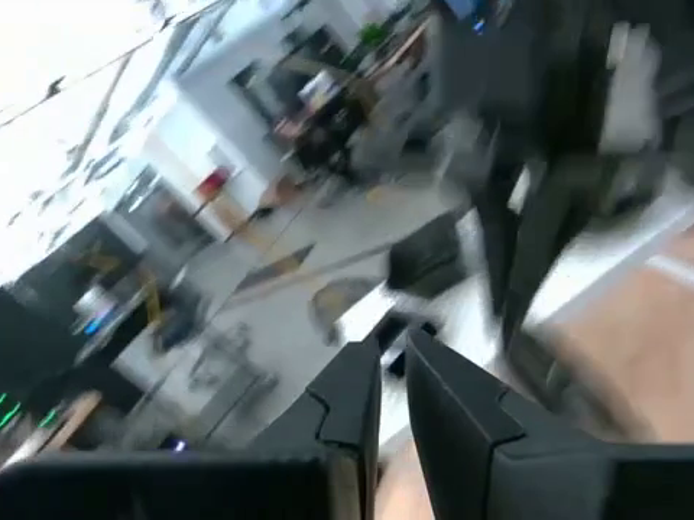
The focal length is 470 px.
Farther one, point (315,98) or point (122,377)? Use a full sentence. As for point (315,98) and point (122,377), the farther away is point (315,98).
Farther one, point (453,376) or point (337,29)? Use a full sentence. As for point (453,376) and point (337,29), the farther away is point (337,29).
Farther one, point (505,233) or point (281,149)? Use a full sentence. As for point (505,233) and point (281,149), the farther away is point (281,149).
